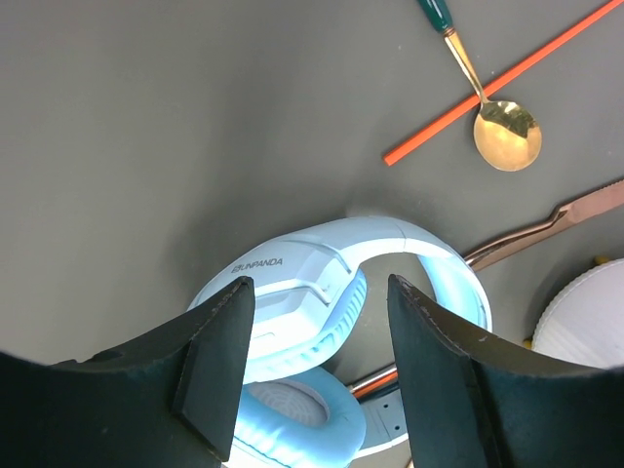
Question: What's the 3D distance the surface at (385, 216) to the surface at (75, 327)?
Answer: About 24.8cm, straight-line.

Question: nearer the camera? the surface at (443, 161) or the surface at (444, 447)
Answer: Should be the surface at (444, 447).

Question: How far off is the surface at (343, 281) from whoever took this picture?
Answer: It's roughly 21.5cm from the lens.

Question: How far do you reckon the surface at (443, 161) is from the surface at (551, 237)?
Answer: 11.2cm or so.

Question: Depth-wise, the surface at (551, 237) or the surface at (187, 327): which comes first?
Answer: The surface at (187, 327) is nearer the lens.

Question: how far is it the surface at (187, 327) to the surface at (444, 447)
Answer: approx 6.4cm

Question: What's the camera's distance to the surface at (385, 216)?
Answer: It's 25.5cm away.

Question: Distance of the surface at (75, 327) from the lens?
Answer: Somewhere near 28.9cm.

